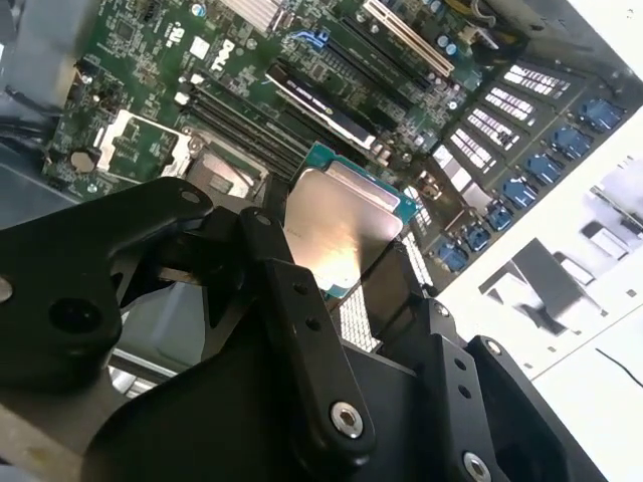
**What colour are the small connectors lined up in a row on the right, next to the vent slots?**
Blue

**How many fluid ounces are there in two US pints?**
There are 32 US fluid ounces in two US pints.

**What's the z-distance of pixel (432, 290) from the camera (centimetres)?**
27.5 centimeters

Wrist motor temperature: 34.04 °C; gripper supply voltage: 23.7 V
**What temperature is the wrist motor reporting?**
The wrist motor is reporting 34.04 °C.

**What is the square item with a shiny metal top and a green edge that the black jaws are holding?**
It looks like a computer processor, or CPU.

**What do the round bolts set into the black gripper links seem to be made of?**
They seem to be made of shiny metal.

**Identify whichever of pixel (515, 295) and the cpu seen at (336, 228) lies farther from the camera.**
pixel (515, 295)

